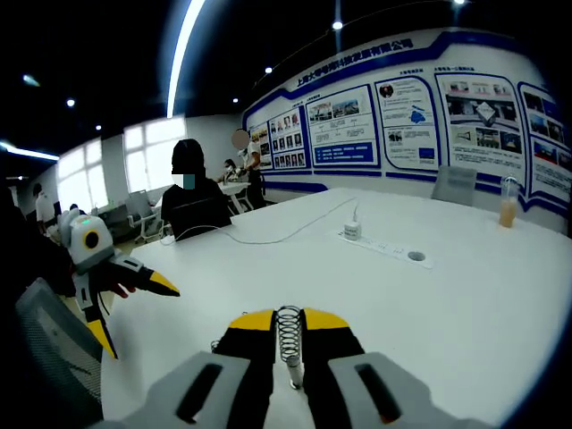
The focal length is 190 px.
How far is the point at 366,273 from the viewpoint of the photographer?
0.307m

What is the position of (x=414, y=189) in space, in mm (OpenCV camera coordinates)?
(1407, -346, 1761)

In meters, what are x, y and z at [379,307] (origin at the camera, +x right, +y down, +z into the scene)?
(0.128, 0.124, 0.225)

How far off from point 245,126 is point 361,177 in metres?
3.537

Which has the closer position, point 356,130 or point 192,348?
point 192,348

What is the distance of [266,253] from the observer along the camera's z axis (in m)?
0.437

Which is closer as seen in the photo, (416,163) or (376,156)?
(416,163)

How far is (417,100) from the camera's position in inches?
51.89

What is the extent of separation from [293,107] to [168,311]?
11.030 feet

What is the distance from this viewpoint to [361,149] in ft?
7.080

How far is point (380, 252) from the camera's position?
1.212 ft

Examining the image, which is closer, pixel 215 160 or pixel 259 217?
pixel 259 217

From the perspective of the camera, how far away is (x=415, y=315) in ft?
0.627

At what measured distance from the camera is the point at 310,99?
2496mm

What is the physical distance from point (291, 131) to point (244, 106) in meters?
2.182

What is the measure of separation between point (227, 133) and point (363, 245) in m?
4.985

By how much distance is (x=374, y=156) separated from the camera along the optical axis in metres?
2.041

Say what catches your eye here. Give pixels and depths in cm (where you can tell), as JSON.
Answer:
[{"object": "seated person", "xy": [192, 206], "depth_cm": 57.5}, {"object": "held spring", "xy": [288, 334]}]
